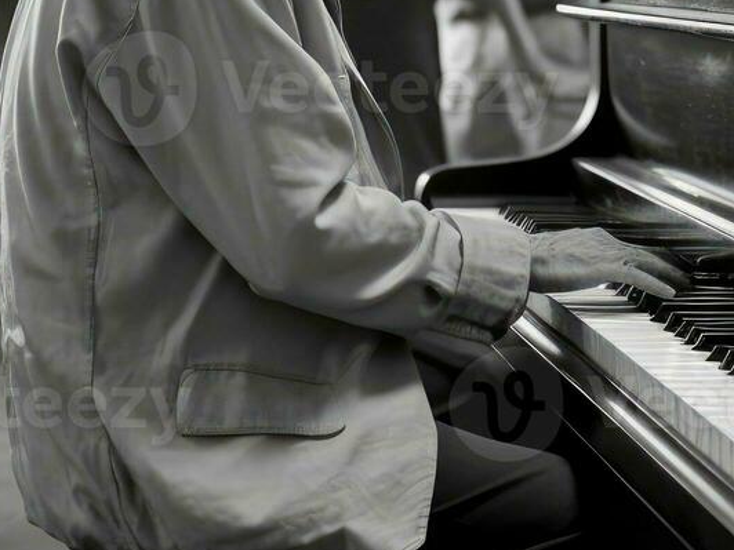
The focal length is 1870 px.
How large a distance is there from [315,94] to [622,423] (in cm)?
47

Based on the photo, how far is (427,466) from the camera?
6.75ft

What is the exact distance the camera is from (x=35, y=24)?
2135 mm

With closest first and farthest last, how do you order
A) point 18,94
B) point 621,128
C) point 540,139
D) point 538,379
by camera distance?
1. point 18,94
2. point 538,379
3. point 621,128
4. point 540,139

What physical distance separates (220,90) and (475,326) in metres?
0.40

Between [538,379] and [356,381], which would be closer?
[356,381]

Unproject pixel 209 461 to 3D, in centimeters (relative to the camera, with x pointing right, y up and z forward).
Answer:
(-16, -19, 201)

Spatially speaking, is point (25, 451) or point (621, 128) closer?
point (25, 451)

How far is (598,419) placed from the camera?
6.91 ft

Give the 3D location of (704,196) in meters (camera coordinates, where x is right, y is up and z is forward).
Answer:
(0.49, 0.11, 2.68)

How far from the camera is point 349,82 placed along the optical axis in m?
2.16

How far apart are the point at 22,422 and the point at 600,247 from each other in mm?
692

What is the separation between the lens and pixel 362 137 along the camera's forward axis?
215 cm

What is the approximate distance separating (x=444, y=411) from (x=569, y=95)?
5.60m

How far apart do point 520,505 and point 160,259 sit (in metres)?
0.50

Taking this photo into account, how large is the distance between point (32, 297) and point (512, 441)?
76 centimetres

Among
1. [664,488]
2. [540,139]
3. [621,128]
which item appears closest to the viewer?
[664,488]

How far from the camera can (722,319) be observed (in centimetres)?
208

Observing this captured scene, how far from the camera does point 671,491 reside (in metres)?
1.80

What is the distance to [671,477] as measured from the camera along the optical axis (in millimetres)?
1789

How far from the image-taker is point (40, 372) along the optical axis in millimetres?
2128

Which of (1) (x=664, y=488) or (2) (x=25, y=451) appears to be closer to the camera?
(1) (x=664, y=488)

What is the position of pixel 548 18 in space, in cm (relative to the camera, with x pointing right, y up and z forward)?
(82, 116, 839)
